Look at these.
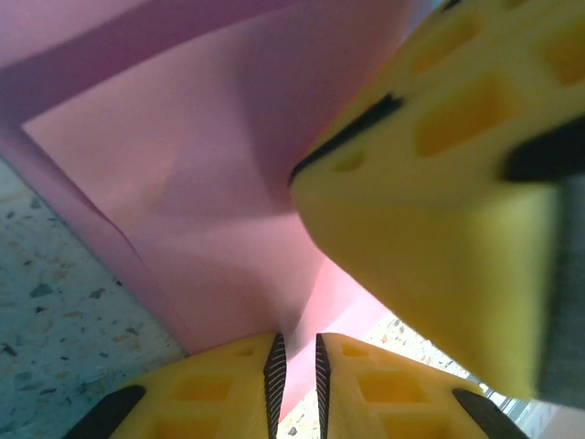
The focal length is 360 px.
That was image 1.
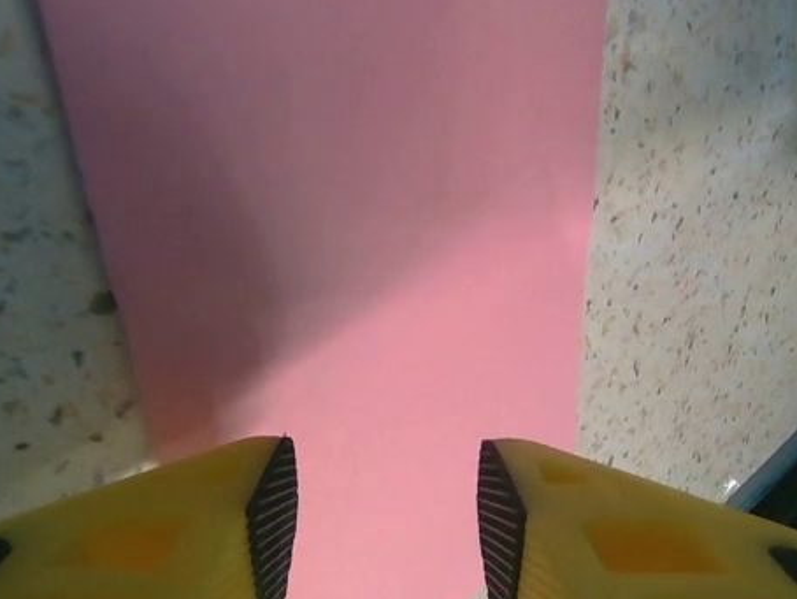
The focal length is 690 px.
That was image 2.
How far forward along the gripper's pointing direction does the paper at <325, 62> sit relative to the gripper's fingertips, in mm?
25 mm
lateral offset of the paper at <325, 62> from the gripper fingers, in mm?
left 9 mm
